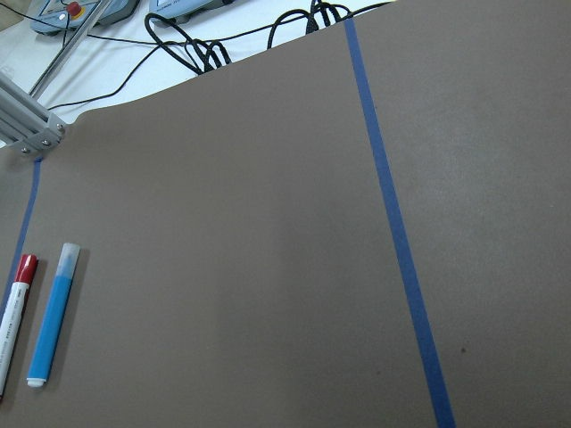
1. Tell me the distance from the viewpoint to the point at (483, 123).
~12.8 inches
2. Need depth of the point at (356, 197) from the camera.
~13.1 inches
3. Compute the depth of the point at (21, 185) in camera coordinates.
~20.0 inches
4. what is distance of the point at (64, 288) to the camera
~15.4 inches
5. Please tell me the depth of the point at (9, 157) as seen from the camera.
~21.4 inches
